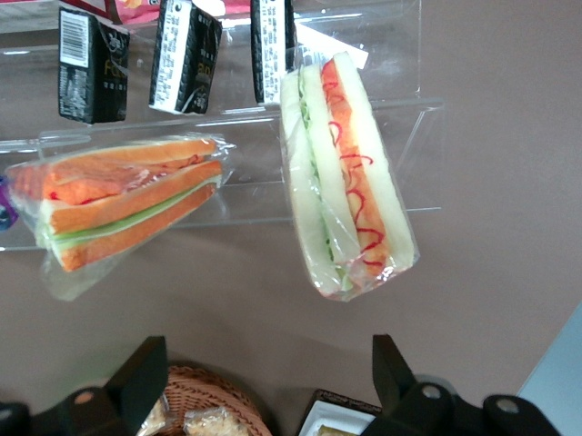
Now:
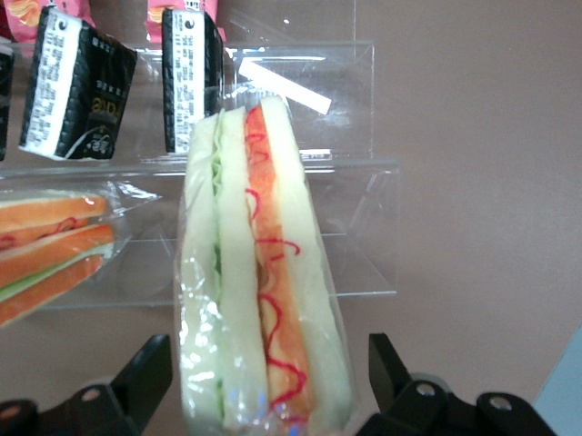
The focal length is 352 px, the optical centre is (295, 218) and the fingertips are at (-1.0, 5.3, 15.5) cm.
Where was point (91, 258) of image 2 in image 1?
[209, 185]
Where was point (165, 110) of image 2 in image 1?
[254, 69]
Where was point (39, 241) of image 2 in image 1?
[180, 170]
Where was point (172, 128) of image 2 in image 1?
[261, 83]
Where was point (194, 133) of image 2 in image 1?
[283, 85]
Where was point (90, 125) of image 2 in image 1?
[196, 86]
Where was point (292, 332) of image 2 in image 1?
[372, 210]
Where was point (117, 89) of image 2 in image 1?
[211, 55]
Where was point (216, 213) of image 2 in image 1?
[309, 140]
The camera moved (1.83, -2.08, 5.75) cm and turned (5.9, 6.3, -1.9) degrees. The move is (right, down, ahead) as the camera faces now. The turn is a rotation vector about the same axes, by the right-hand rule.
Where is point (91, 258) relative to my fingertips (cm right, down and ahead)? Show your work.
Same point in image 1: (209, 185)
Lens distortion: small
Corrected for the turn = (209, 185) rotated by (-5.9, -6.3, 1.9) degrees = (168, 217)
Disparity in x = 168 - 91 = 77 px
Pixels from centre = 168 - 295 = -127 px
Depth = (focal length · move right - pixels from centre · move ahead) / disparity = (352 · 1.83 - (-127) · 5.75) / 77 = (644.16 - (-730.25)) / 77 = 1374.41 / 77 = 17.8 cm
Right of the camera = (x - centre x) · depth / focal length = (91 - 295) · 17.8 / 352 = -10.3 cm
Down from the camera = (y - centre y) · depth / focal length = (258 - 218) · 17.8 / 352 = 2.0 cm
Offset = (right, down, depth) - fingertips = (-10.3, 2.0, 17.8) - (-1.0, 5.3, 15.5) = (-9.3, -3.3, 2.3) cm
Between the fingers? no
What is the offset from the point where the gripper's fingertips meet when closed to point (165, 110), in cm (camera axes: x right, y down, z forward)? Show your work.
Same point in image 1: (254, 69)
Lens distortion: small
Corrected for the turn = (254, 69) rotated by (-5.9, -6.3, 1.9) degrees = (221, 106)
Disparity in x = 221 - 165 = 56 px
Pixels from centre = 221 - 295 = -74 px
Depth = (focal length · move right - pixels from centre · move ahead) / disparity = (352 · 1.83 - (-74) · 5.75) / 56 = (644.16 - (-425.5)) / 56 = 1069.66 / 56 = 19.1 cm
Right of the camera = (x - centre x) · depth / focal length = (165 - 295) · 19.1 / 352 = -7.1 cm
Down from the camera = (y - centre y) · depth / focal length = (110 - 218) · 19.1 / 352 = -5.9 cm
Offset = (right, down, depth) - fingertips = (-7.1, -5.9, 19.1) - (-1.0, 5.3, 15.5) = (-6.1, -11.2, 3.6) cm
Between the fingers? no
